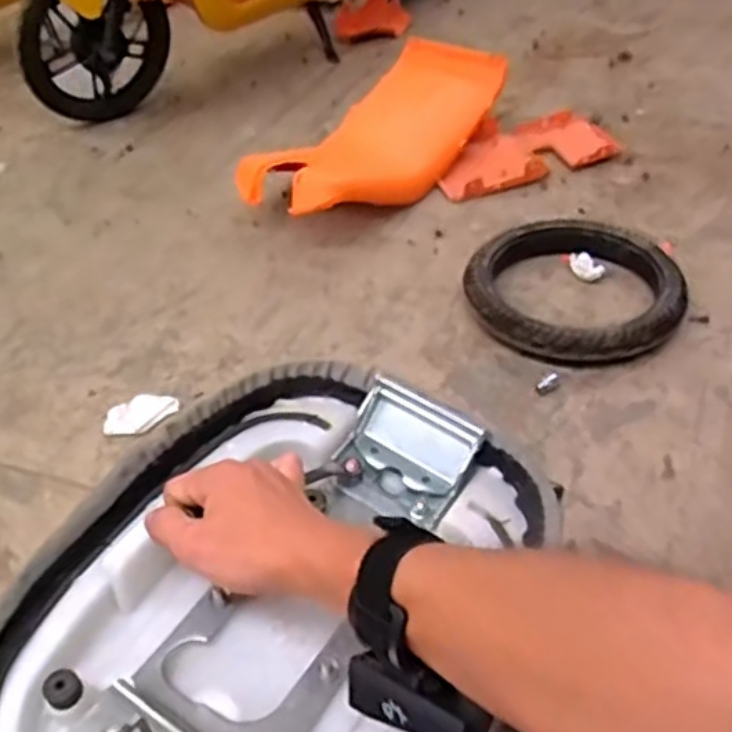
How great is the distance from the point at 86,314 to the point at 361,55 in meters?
1.187

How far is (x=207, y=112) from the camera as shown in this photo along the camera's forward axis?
6.795 feet

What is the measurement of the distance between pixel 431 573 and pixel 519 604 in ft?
0.179

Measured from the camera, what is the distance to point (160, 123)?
2047 mm

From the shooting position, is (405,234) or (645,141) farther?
(645,141)

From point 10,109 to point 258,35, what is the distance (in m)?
0.711

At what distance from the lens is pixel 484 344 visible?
1337 mm

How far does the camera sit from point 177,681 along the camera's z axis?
461mm

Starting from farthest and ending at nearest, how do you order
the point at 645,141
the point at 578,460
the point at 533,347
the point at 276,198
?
the point at 645,141, the point at 276,198, the point at 533,347, the point at 578,460

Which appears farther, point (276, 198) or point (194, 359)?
point (276, 198)

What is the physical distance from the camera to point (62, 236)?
1.670 meters

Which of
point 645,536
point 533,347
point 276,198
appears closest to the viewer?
point 645,536

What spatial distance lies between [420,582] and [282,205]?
1378mm

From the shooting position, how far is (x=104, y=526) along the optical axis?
19.68 inches

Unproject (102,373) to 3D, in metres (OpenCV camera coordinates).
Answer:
(-0.439, 0.013, 1.345)

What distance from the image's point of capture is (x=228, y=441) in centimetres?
55.1

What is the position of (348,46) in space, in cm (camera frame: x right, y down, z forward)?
(-4.8, -89.2, 227.7)

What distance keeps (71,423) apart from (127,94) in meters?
1.130

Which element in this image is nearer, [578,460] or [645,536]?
[645,536]

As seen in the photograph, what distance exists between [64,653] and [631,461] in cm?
87.8

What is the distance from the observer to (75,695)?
1.444 ft

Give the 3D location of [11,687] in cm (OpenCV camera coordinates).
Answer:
(-19.9, 18.1, 45.0)

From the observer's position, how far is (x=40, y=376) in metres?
1.360
